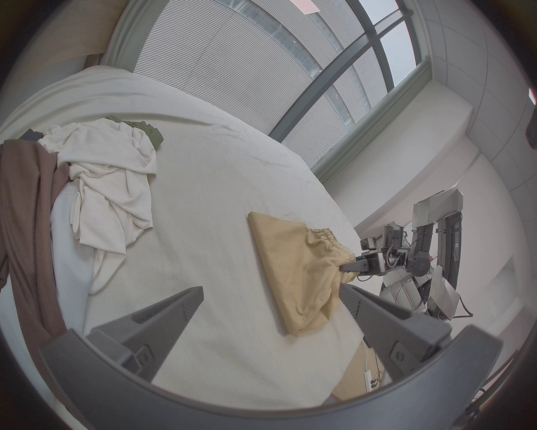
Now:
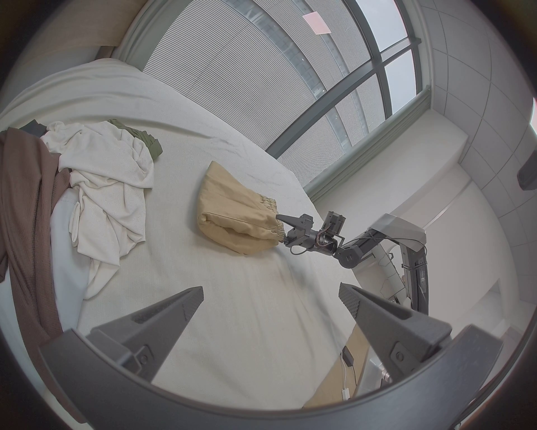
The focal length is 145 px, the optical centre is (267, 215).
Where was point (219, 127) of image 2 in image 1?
[219, 115]
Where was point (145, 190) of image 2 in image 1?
[149, 176]
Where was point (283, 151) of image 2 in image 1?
[286, 134]
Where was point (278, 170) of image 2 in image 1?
[283, 153]
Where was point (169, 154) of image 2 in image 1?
[171, 142]
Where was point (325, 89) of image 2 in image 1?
[322, 68]
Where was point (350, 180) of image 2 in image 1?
[358, 158]
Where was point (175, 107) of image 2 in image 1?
[171, 100]
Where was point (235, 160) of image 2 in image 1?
[239, 144]
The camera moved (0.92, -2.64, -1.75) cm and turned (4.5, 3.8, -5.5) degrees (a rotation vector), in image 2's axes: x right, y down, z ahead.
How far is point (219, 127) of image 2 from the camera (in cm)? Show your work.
Match in image 1: (219, 115)
Lens distortion: too large to triangulate
Estimated depth ≈ 76.1 cm
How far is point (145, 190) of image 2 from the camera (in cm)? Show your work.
Match in image 1: (149, 176)
Lens distortion: too large to triangulate
Estimated depth ≈ 22.5 cm
